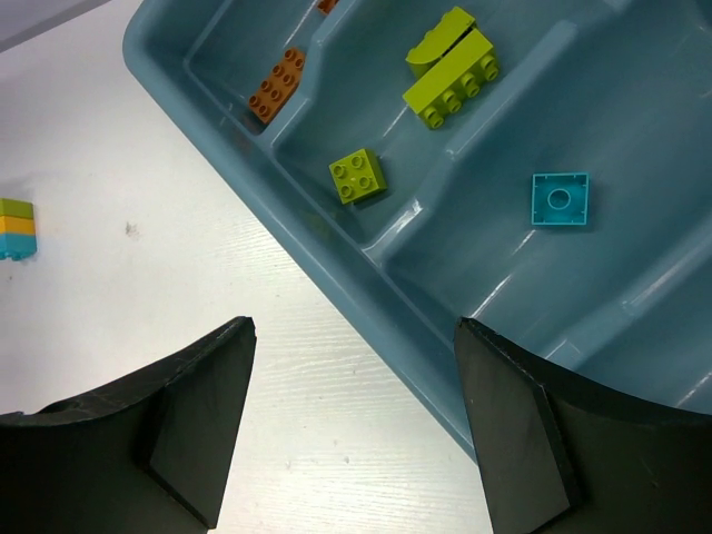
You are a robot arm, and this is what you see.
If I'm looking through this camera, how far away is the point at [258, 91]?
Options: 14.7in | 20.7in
14.7in

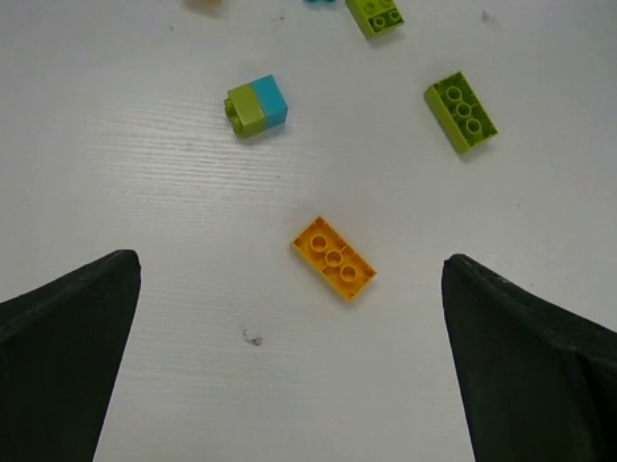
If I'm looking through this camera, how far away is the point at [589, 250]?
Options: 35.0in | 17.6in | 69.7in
17.6in

